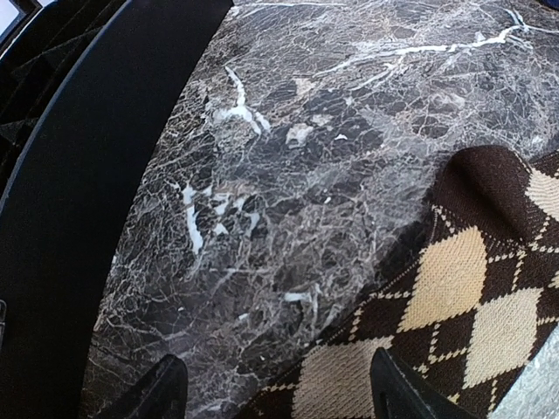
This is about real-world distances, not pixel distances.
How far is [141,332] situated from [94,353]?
0.038 metres

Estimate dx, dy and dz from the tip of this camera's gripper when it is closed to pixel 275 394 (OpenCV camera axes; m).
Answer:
(-0.001, 0.020, 0.011)

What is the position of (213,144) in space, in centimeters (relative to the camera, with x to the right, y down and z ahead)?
(-3.3, -3.7, 16.5)

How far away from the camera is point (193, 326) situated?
129mm

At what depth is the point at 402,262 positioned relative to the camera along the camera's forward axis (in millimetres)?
117

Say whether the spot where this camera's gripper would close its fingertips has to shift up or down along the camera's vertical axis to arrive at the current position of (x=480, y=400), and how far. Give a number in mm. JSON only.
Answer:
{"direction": "down", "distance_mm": 23}

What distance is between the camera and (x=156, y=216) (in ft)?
0.514

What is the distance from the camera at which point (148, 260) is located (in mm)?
148

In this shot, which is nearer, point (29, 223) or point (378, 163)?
point (29, 223)

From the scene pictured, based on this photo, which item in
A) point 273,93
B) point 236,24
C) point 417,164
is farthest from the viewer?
point 236,24

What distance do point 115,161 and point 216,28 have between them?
0.470 feet

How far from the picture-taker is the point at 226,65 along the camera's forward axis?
0.190 m

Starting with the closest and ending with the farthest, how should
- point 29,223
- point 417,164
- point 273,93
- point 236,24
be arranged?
point 29,223
point 417,164
point 273,93
point 236,24

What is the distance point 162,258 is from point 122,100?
3.48 inches

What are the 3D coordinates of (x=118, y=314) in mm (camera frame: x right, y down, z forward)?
(-83, 56, 140)

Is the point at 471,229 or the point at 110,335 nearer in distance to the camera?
the point at 471,229

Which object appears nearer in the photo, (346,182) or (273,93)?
(346,182)

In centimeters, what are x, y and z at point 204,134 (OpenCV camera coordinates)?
(-4.0, -4.4, 17.0)

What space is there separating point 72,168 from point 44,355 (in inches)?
3.72

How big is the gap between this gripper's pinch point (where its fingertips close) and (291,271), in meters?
0.046

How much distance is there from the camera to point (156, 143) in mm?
178

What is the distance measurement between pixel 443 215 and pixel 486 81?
104 mm

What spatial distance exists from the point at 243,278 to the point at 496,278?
11.0cm

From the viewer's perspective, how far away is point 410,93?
14.7 cm

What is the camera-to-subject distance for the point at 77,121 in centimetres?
11.7

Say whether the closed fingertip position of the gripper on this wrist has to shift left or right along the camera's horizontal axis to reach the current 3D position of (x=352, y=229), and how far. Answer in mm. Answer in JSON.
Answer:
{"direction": "right", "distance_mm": 33}

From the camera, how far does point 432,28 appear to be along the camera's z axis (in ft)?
0.534
